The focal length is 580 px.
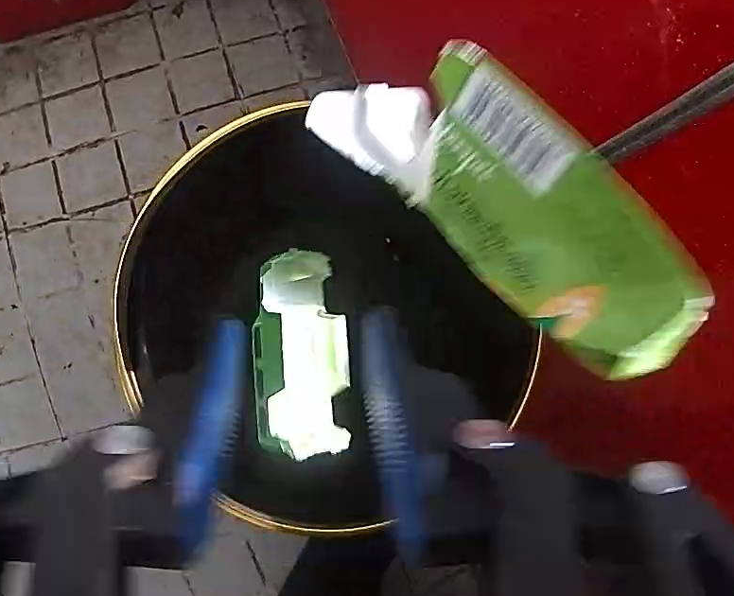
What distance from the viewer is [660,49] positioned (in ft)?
0.88

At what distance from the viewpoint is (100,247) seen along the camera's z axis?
75.7 cm

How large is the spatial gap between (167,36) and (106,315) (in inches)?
17.40

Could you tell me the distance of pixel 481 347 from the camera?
0.40 meters

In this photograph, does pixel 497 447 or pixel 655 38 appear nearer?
pixel 497 447

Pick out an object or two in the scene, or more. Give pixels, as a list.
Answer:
- round black trash bin (180,233)

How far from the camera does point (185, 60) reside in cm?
80.4

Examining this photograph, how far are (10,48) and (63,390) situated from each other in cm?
54.7

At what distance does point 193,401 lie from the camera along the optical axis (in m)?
0.10

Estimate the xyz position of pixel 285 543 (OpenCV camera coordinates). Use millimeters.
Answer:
(-107, 360, 784)

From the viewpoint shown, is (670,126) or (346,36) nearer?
(670,126)

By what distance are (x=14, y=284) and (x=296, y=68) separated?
21.22 inches

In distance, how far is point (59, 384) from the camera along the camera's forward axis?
2.390 ft

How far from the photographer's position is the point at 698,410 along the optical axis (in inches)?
13.55

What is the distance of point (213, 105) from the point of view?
80.8cm

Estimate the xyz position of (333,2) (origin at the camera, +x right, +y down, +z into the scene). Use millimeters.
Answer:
(-38, -386, 692)

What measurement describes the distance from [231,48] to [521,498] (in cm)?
88.2

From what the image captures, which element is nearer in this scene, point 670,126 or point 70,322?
point 670,126
